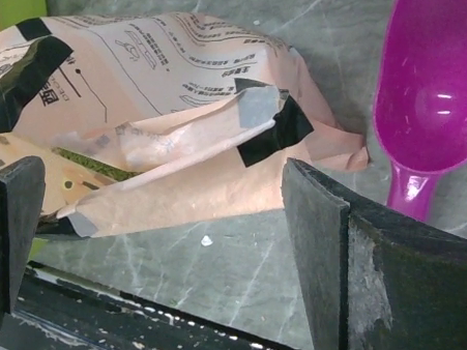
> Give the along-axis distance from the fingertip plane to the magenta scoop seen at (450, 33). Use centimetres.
9.6 cm
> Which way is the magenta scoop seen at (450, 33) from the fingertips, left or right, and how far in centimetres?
14.4 cm to the right
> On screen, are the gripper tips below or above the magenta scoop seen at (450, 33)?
below
